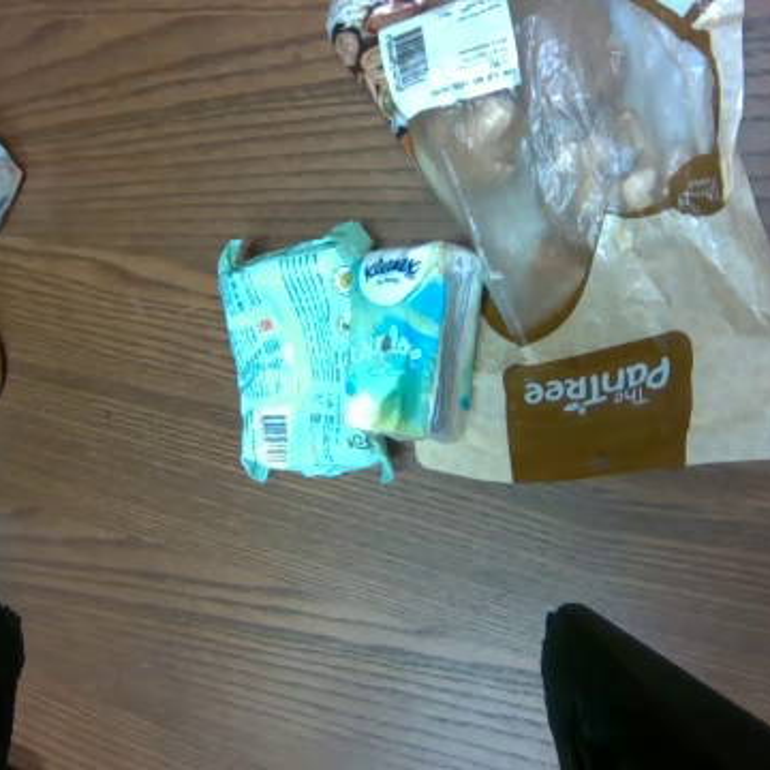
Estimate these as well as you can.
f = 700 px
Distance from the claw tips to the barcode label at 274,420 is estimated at 0.240 m.
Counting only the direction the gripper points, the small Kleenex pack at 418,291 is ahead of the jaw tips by 0.179 m.
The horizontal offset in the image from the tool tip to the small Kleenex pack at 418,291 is 0.045 m to the right.
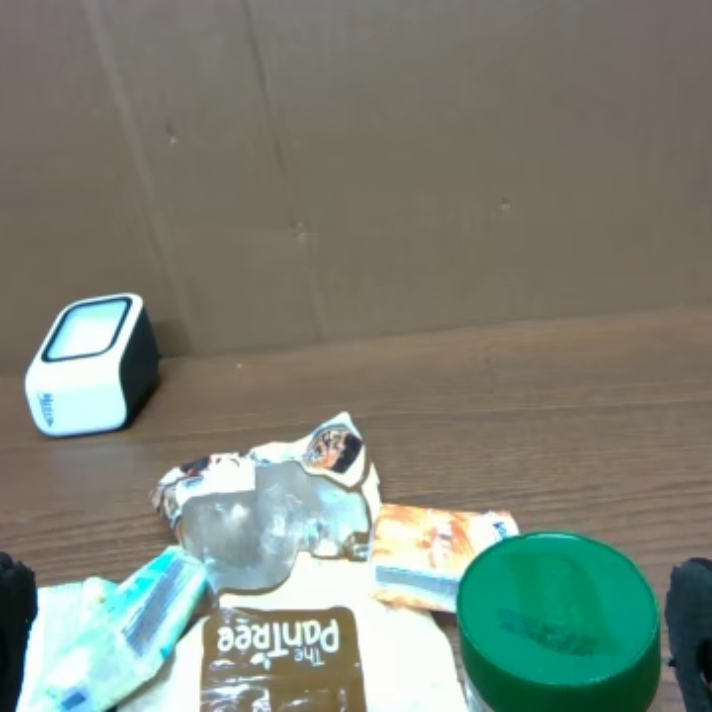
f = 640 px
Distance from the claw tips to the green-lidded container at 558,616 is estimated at 0.140 m.
